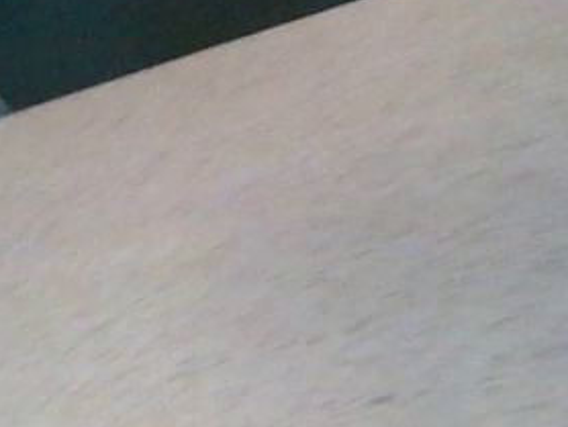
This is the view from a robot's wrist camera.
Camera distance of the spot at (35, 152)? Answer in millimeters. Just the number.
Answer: 606
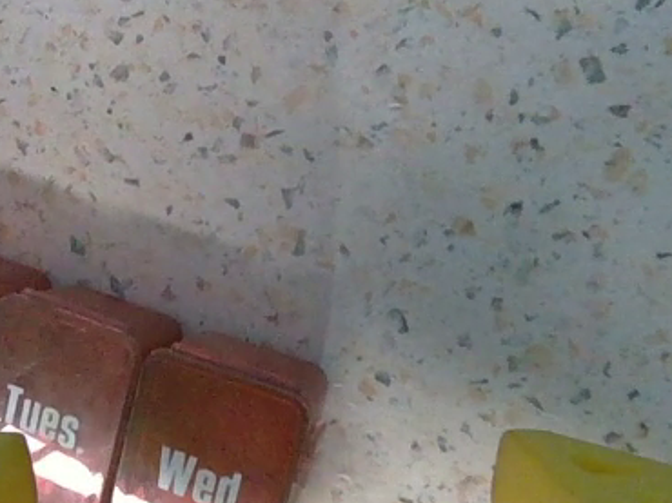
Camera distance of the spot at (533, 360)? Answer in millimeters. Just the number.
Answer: 124
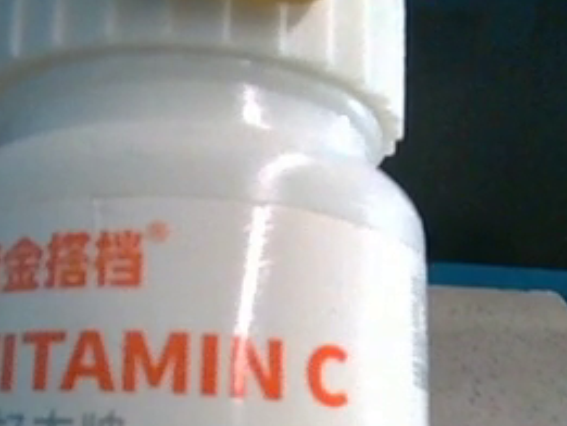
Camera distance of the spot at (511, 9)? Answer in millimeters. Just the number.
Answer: 587
